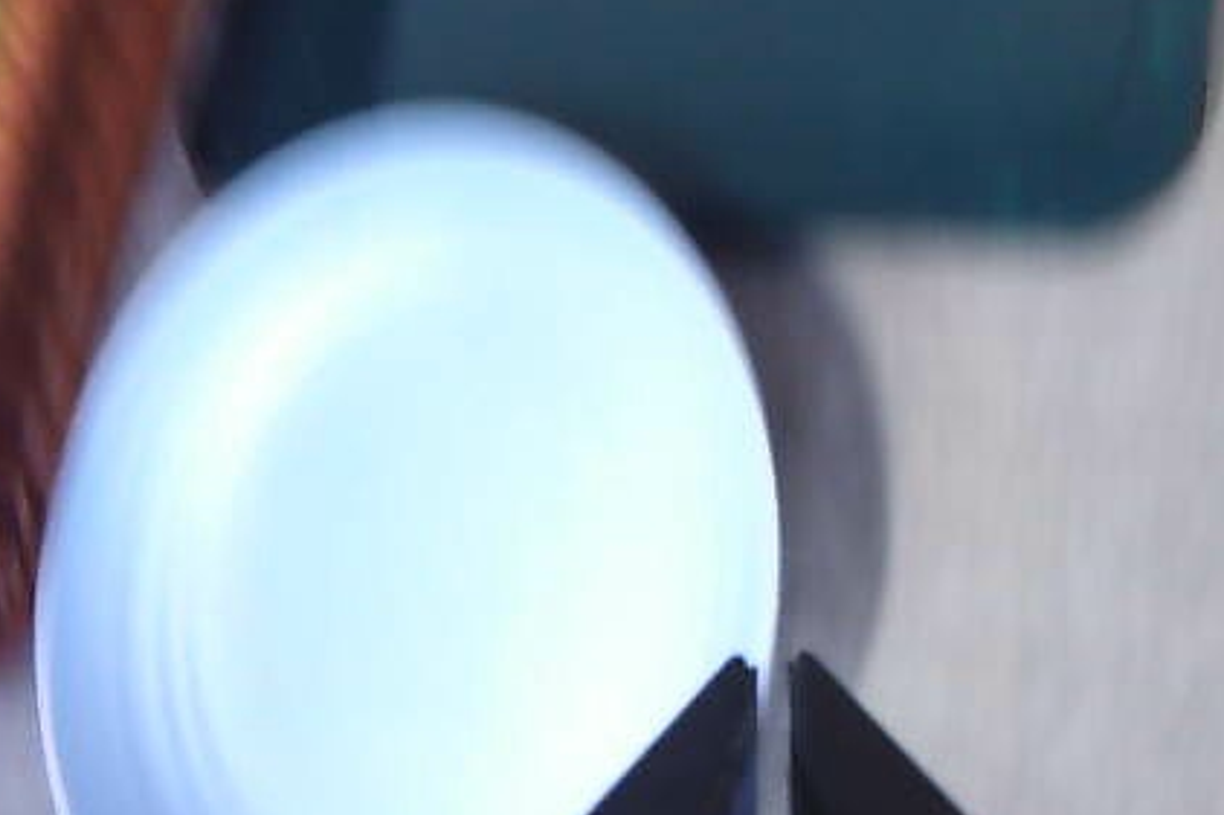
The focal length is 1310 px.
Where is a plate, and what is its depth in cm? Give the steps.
Pixel: (410, 535)
Edges: (56, 793), (702, 264)
Apparent size = √((702 - 56)² + (793 - 264)²) = 835 px
True size ≈ 16.7 cm
Distance from the camera = focal length · true size / apparent size = 1310 · 16.7 / 835 = 26.2 cm
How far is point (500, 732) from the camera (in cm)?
26.4
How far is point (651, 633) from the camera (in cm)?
25.4
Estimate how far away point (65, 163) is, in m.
0.331
